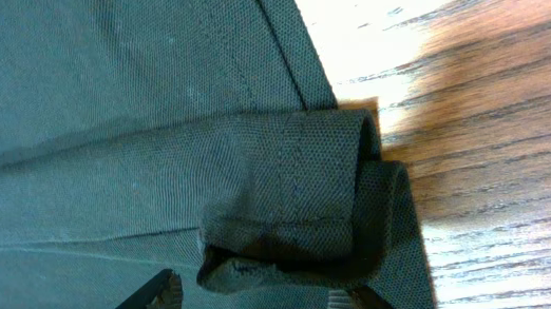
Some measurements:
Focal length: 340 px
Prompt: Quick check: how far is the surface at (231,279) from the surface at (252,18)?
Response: ~8.4 cm

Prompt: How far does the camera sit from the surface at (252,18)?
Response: ~10.1 cm

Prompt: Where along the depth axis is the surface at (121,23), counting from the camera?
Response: ~11.5 cm

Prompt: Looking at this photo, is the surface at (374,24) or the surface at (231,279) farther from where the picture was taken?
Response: the surface at (231,279)

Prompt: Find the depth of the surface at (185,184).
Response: ~12.2 cm

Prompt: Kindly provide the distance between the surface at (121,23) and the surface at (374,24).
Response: ~8.2 cm

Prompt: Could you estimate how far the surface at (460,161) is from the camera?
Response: ~9.6 cm

